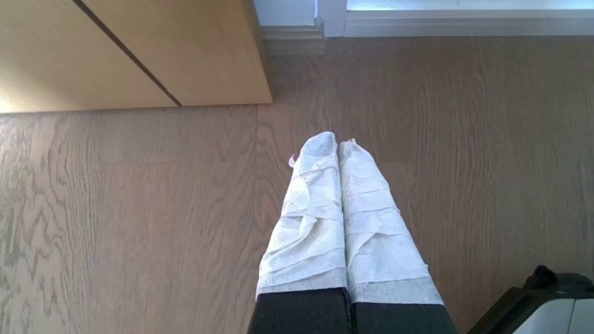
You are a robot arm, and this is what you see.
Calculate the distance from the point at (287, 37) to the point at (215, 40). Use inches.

9.1in

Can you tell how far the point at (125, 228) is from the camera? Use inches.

26.8in

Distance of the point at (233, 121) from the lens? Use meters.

0.720m

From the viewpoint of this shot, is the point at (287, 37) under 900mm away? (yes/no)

yes

